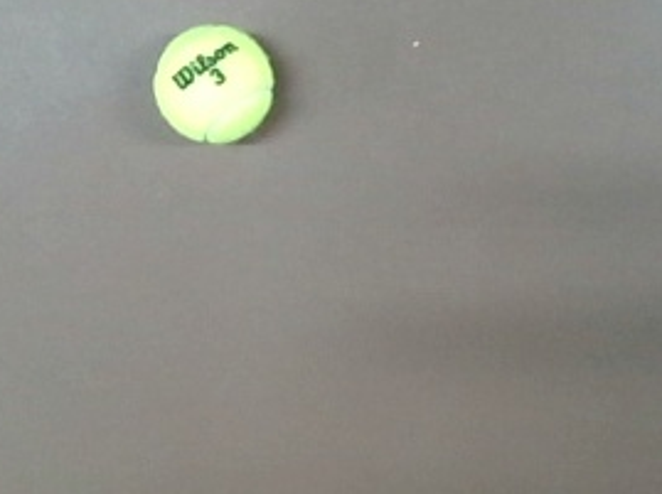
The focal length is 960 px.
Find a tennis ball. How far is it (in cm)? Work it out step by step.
Location: (215, 70)
Edges: (153, 84), (271, 84)
Span in pixels = 271 - 153 = 118 px
Actual span ~ 6.7 cm
Depth = focal length * actual span / span in pixels = 960 * 6.7 / 118 = 54.5 cm
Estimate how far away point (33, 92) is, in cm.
59.6
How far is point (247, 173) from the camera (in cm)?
59.8
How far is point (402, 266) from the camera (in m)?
0.60
